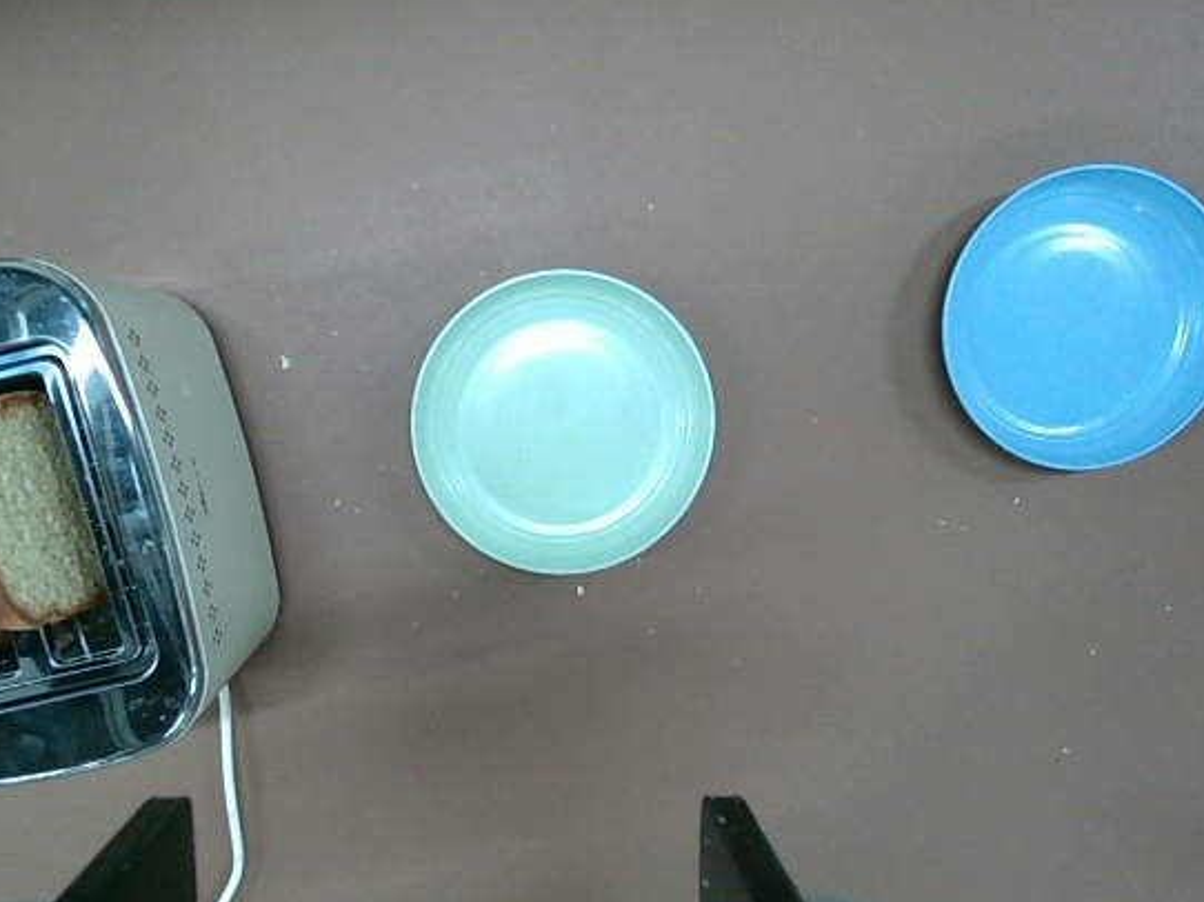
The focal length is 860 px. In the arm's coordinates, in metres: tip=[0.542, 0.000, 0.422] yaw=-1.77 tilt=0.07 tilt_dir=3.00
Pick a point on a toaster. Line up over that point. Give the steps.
Toaster: pixel (94, 689)
Where the gripper would land: (487, 484)
Offset right in the picture: about -0.190 m
Offset up in the picture: about -0.071 m
Picture right, in the arm's axes = (cos(yaw), sin(yaw)) = (cos(-1.77), sin(-1.77)) = (-0.198, -0.980)
Picture up, in the arm's axes = (-sin(yaw), cos(yaw)) = (0.980, -0.198)
Move = offset right * picture right + offset up * picture up = -0.190 * (-0.198, -0.980) + (-0.071) * (0.980, -0.198) = (-0.032, 0.200) m
Target = tip + move = (0.542, 0.000) + (-0.032, 0.200) = (0.510, 0.200) m
Length of the move = sqrt((-0.032)^2 + 0.200^2) = 0.203 m
Lined up before the move (within 0.02 m)? 0.203 >= 0.02, so no
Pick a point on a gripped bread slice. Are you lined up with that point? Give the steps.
Gripped bread slice: pixel (5, 503)
Where the gripper would land: (487, 484)
Offset right in the picture: about -0.210 m
Offset up in the picture: about 0.026 m, ignoring height (the point only appears below the landing spot because of the viewpoint)
Picture right, in the arm's axes = (cos(yaw), sin(yaw)) = (cos(-1.77), sin(-1.77)) = (-0.198, -0.980)
Picture up, in the arm's axes = (-sin(yaw), cos(yaw)) = (0.980, -0.198)
Move = offset right * picture right + offset up * picture up = -0.210 * (-0.198, -0.980) + 0.026 * (0.980, -0.198) = (0.067, 0.201) m
Target = tip + move = (0.542, 0.000) + (0.067, 0.201) = (0.609, 0.201) m
Length of the move = sqrt(0.067^2 + 0.201^2) = 0.212 m
Lined up (within 0.02 m)? 0.212 >= 0.02, so no
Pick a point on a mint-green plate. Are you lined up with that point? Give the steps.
Mint-green plate: pixel (565, 401)
Where the gripper would land: (487, 484)
Offset right in the picture: about 0.053 m
Offset up in the picture: about 0.056 m
Picture right, in the arm's axes = (cos(yaw), sin(yaw)) = (cos(-1.77), sin(-1.77)) = (-0.198, -0.980)
Picture up, in the arm's axes = (-sin(yaw), cos(yaw)) = (0.980, -0.198)
Move = offset right * picture right + offset up * picture up = 0.053 * (-0.198, -0.980) + 0.056 * (0.980, -0.198) = (0.044, -0.063) m
Target = tip + move = (0.542, 0.000) + (0.044, -0.063) = (0.586, -0.063) m
Length of the move = sqrt(0.044^2 + (-0.063)^2) = 0.077 m
Lined up (within 0.02 m)? 0.077 >= 0.02, so no
